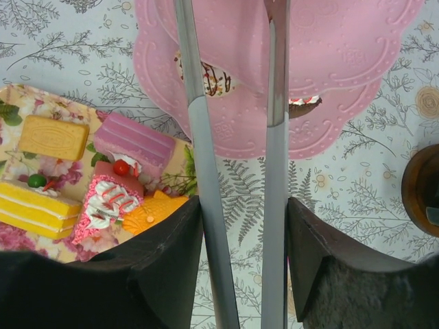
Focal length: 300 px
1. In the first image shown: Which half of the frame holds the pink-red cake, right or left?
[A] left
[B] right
A
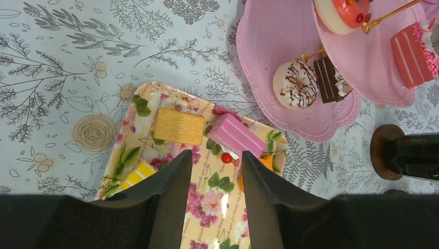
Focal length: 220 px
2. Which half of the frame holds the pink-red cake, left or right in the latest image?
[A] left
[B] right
B
